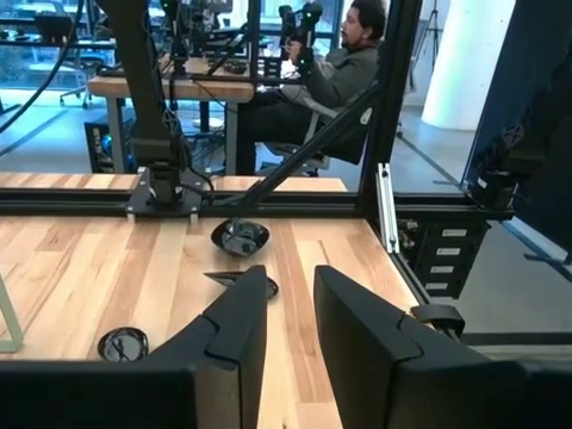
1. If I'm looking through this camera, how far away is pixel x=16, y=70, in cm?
401.2 centimeters
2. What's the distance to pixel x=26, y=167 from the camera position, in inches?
112.4 inches
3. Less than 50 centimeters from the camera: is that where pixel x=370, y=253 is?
no
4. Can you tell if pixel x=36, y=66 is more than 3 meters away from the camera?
yes
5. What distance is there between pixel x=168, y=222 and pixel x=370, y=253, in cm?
33.9 centimeters
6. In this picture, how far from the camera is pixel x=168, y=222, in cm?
65.2 centimeters
